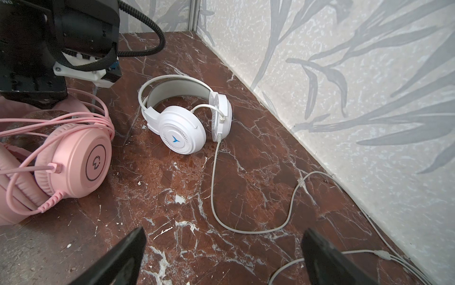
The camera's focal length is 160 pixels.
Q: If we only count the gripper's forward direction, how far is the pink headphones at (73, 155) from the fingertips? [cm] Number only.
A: 10.9
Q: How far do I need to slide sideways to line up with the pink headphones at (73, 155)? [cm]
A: 17.8 left
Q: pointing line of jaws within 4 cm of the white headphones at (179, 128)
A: No.
